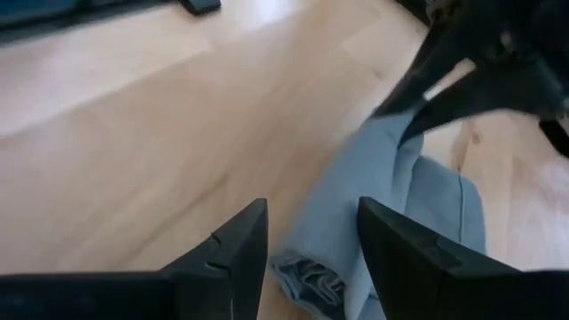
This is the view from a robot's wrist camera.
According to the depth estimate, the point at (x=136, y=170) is 12.6 centimeters from the camera.
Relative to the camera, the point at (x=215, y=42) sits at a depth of 19.3 centimeters.
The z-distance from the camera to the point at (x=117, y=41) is 16.0 centimeters.
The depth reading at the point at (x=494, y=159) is 25.8 centimeters.
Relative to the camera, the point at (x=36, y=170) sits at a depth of 11.0 centimeters.
